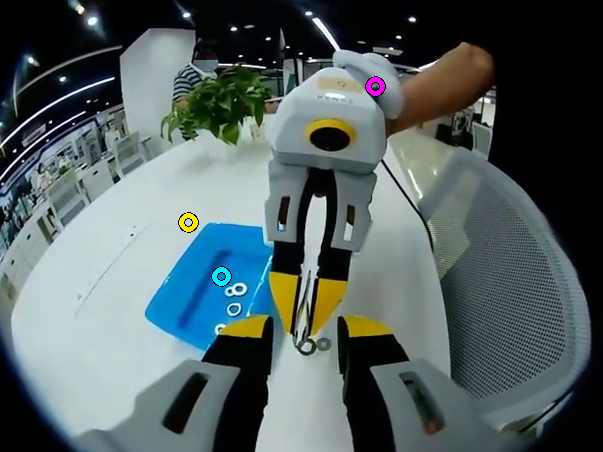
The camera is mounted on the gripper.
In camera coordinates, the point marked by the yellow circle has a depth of 37.2 cm.
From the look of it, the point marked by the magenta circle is 9.7 cm from the camera.
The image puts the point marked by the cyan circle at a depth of 26.1 cm.
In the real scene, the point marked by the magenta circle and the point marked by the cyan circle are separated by 27.4 cm, point to point.
